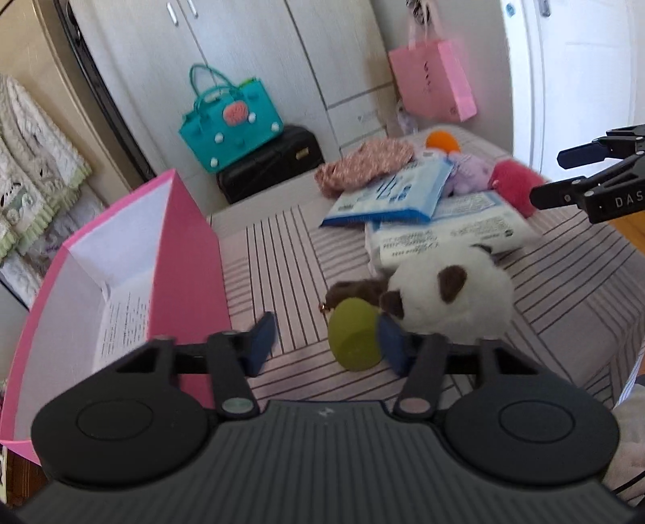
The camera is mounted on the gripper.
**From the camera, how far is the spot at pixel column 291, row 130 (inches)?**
37.6 inches

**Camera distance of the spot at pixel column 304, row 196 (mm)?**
383 millimeters

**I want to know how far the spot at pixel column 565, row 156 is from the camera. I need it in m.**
0.198 meters

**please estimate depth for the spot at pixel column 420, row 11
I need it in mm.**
684 millimeters

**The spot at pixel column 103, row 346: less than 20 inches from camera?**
yes

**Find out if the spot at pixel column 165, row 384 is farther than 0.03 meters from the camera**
yes

